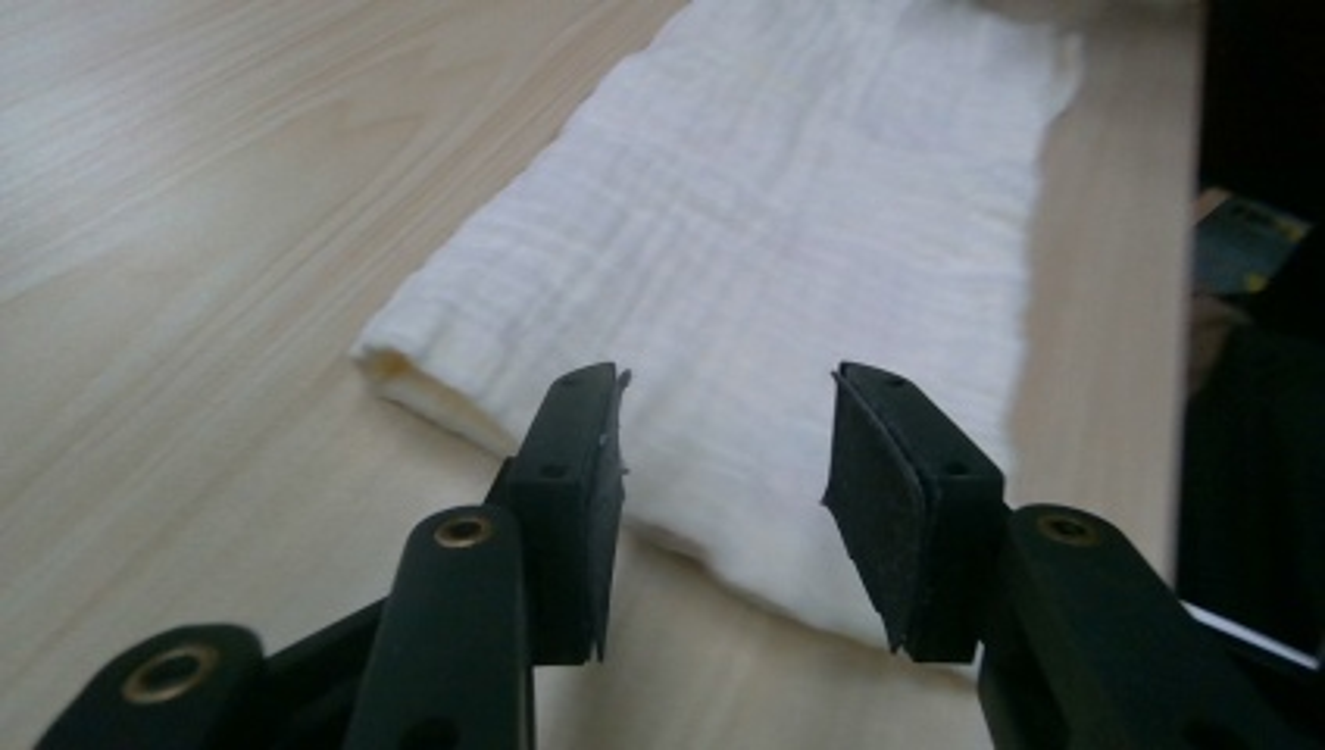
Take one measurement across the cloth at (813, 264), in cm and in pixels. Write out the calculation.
True size ≈ 15.2 cm
Endpoints: (565, 127), (1017, 377)
Size in the image = √((1017 - 565)² + (377 - 127)²) = 517 px
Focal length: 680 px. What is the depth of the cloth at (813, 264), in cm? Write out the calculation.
Distance = focal length × true size / size in the image = 680 × 15.2 / 517 = 20.0 cm
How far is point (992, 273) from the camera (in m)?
0.208
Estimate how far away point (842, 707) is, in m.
0.131
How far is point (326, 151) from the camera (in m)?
0.191
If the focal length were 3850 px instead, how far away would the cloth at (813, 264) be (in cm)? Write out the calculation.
Distance = focal length × true size / size in the image = 3850 × 15.2 / 517 = 113.2 cm
